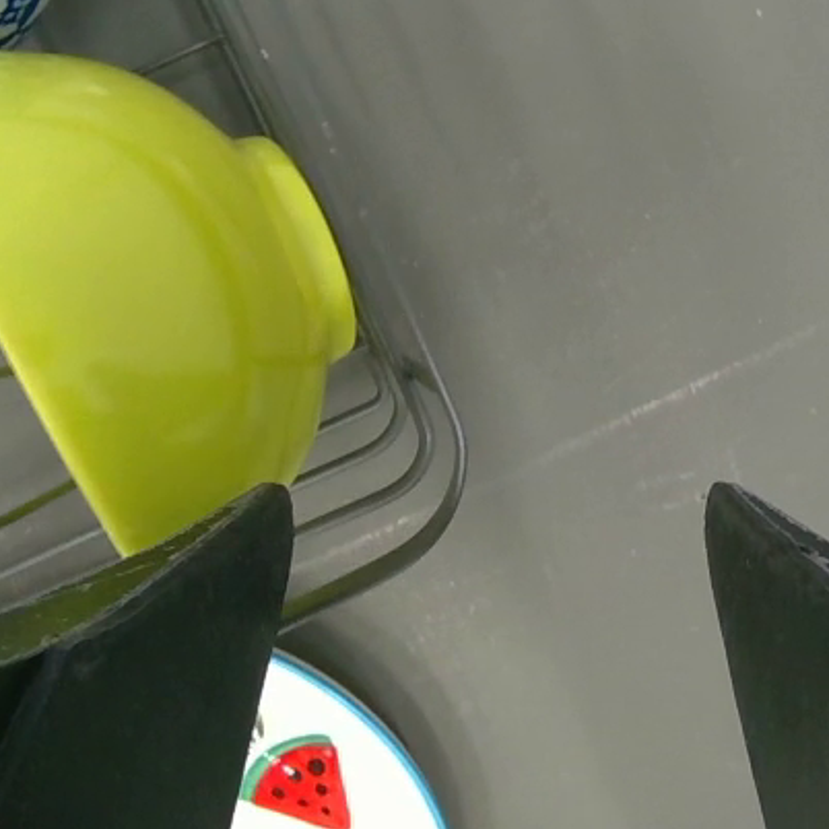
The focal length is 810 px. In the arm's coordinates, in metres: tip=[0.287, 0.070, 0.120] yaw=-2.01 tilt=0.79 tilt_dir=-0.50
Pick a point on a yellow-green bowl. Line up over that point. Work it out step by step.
Yellow-green bowl: pixel (128, 302)
Where the gripper would land: (481, 423)
Offset right in the image ≈ -0.061 m
Offset up in the image ≈ 0.035 m
Image right, in the arm's axes = (cos(yaw), sin(yaw)) = (cos(-2.01), sin(-2.01)) = (-0.425, -0.905)
Image up, in the arm's axes = (-sin(yaw), cos(yaw)) = (0.905, -0.425)
Move = offset right × image right + offset up × image up = -0.061 × (-0.425, -0.905) + 0.035 × (0.905, -0.425) = (0.058, 0.040) m
Goal = tip + move = (0.287, 0.070) + (0.058, 0.040) = (0.345, 0.110) m
Length of the move = √(0.058² + 0.040²) = 0.070 m
Lined up before moving (within 0.02 m)? 0.070 ≥ 0.02, so no
